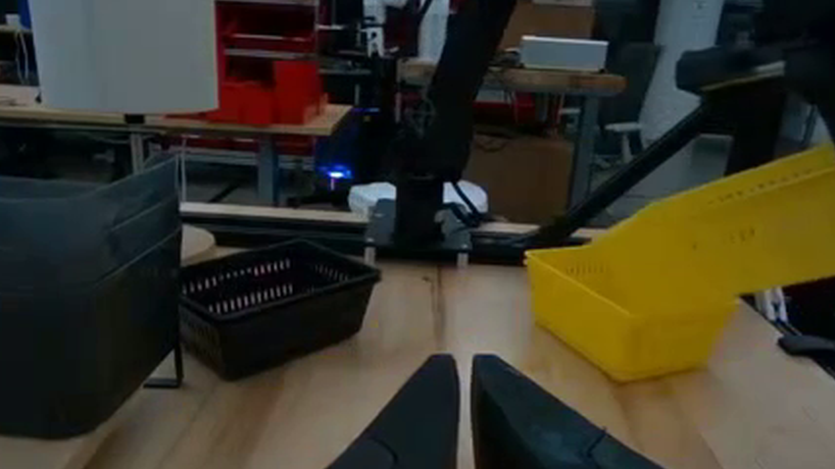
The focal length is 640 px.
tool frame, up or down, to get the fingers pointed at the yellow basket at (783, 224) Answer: down
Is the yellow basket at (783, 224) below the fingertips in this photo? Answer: no
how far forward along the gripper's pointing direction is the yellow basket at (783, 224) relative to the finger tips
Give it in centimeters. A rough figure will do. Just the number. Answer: 27
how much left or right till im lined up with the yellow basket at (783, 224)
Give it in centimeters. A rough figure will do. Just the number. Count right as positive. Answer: +21
